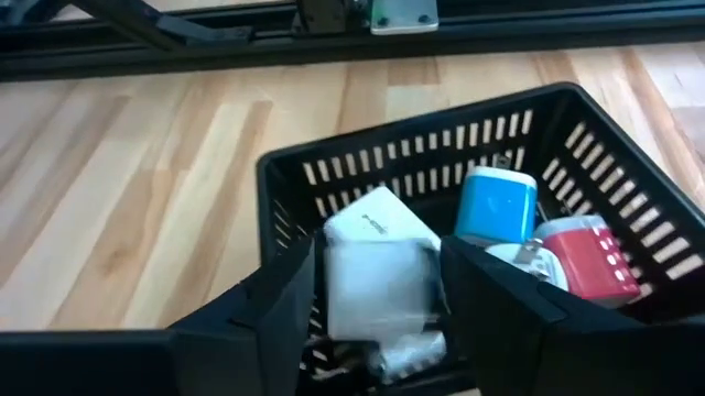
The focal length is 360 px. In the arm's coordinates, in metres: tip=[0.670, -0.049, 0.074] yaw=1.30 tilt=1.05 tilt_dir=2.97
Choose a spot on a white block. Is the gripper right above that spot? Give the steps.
White block: pixel (379, 279)
Spot straight below the gripper: (390, 285)
Gap right in the image ≈ -0.004 m
Gap up in the image ≈ 0.003 m
Image right, in the arm's axes = (cos(yaw), sin(yaw)) = (cos(1.30), sin(1.30)) = (0.267, 0.964)
Image up, in the arm's axes = (-sin(yaw), cos(yaw)) = (-0.964, 0.267)
Move = gap right × image right + gap up × image up = -0.004 × (0.267, 0.964) + 0.003 × (-0.964, 0.267) = (-0.004, -0.003) m
Goal = tip + move = (0.670, -0.049) + (-0.004, -0.003) = (0.666, -0.052) m
Distance to move = √((-0.004)² + (-0.003)²) = 0.005 m
Lined up (within 0.02 m)? 0.005 < 0.02, so yes
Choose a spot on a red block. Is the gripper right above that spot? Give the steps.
Red block: pixel (578, 255)
Spot straight below the gripper: (390, 285)
Gap right in the image ≈ 0.071 m
Gap up in the image ≈ 0.013 m
Image right, in the arm's axes = (cos(yaw), sin(yaw)) = (cos(1.30), sin(1.30)) = (0.267, 0.964)
Image up, in the arm's axes = (-sin(yaw), cos(yaw)) = (-0.964, 0.267)
Move = gap right × image right + gap up × image up = 0.071 × (0.267, 0.964) + 0.013 × (-0.964, 0.267) = (0.006, 0.072) m
Goal = tip + move = (0.670, -0.049) + (0.006, 0.072) = (0.676, 0.023) m
Distance to move = √(0.006² + 0.072²) = 0.072 m
Lined up (within 0.02 m)? 0.072 ≥ 0.02, so no
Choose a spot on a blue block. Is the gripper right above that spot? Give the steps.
Blue block: pixel (495, 206)
Spot straight below the gripper: (390, 285)
Gap right in the image ≈ 0.046 m
Gap up in the image ≈ 0.038 m
Image right, in the arm's axes = (cos(yaw), sin(yaw)) = (cos(1.30), sin(1.30)) = (0.267, 0.964)
Image up, in the arm's axes = (-sin(yaw), cos(yaw)) = (-0.964, 0.267)
Move = gap right × image right + gap up × image up = 0.046 × (0.267, 0.964) + 0.038 × (-0.964, 0.267) = (-0.024, 0.054) m
Goal = tip + move = (0.670, -0.049) + (-0.024, 0.054) = (0.646, 0.005) m
Distance to move = √((-0.024)² + 0.054²) = 0.059 m
Lined up (within 0.02 m)? 0.059 ≥ 0.02, so no
